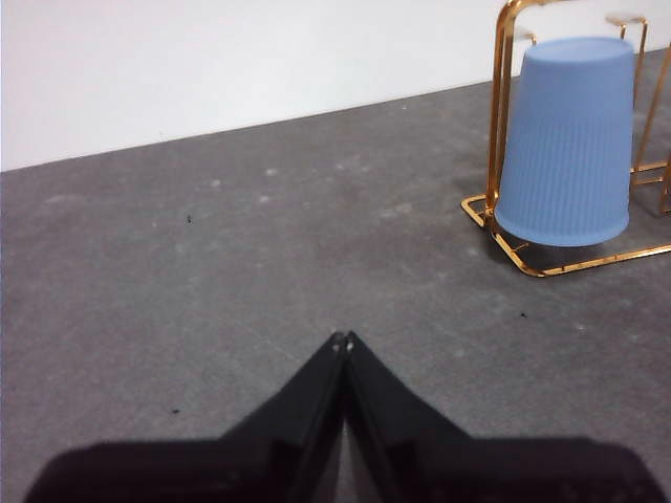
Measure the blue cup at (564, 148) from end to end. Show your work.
Real size ≈ 12.0 cm
Edges: (560, 245), (569, 38)
Size in pixels = √((569 - 560)² + (245 - 38)²) = 207 px
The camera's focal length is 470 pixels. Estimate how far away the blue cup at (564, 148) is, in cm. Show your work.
Depth = focal length · real size / size in pixels = 470 · 12.0 / 207 = 27.2 cm
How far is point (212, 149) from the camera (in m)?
0.628
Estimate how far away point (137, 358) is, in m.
0.308
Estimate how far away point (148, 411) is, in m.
0.273
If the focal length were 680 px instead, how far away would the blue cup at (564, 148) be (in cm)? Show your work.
Depth = focal length · real size / size in pixels = 680 · 12.0 / 207 = 39.4 cm
